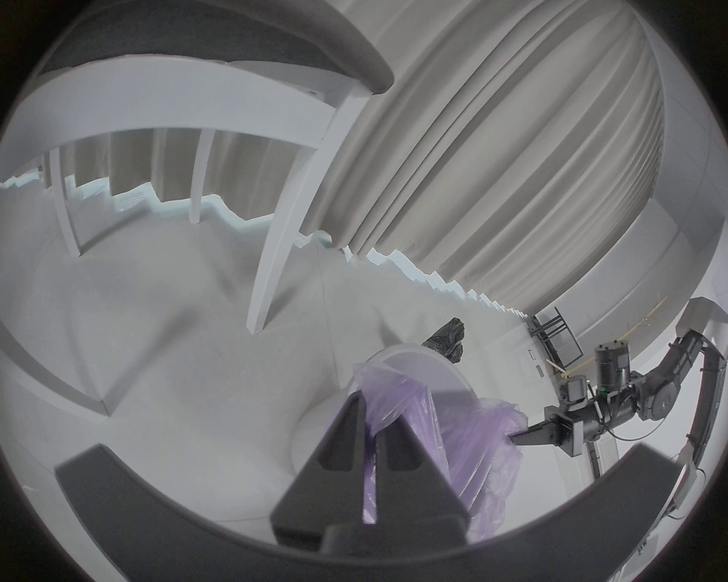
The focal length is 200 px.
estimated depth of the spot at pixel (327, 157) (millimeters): 164
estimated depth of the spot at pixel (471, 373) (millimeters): 698
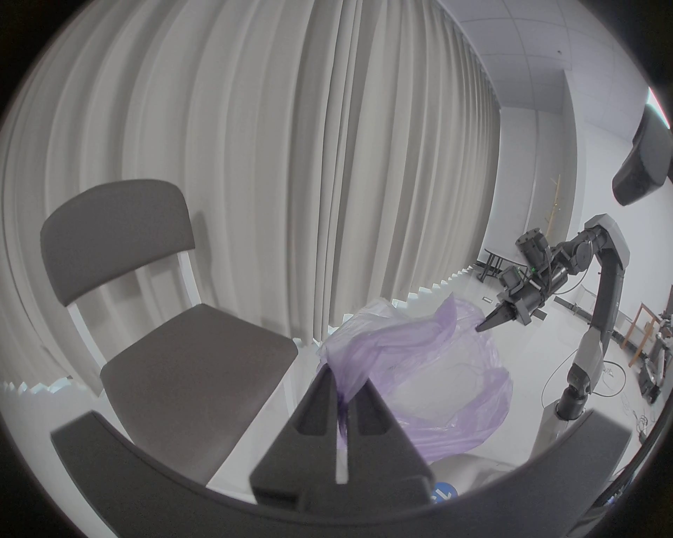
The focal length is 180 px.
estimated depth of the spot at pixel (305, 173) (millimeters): 606
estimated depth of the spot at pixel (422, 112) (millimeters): 768
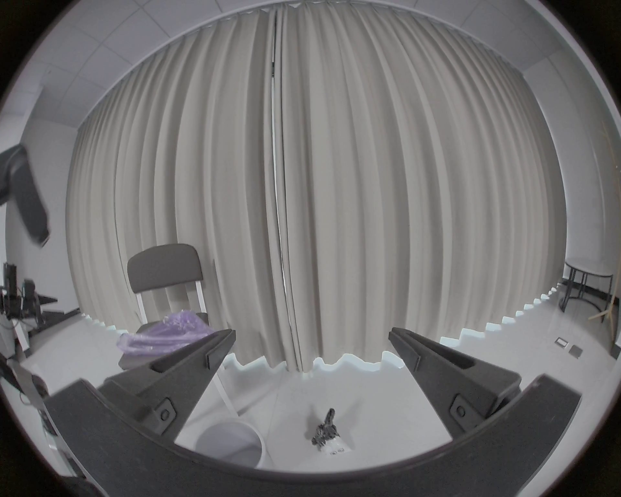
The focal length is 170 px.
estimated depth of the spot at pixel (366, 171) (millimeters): 706
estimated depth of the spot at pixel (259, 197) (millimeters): 792
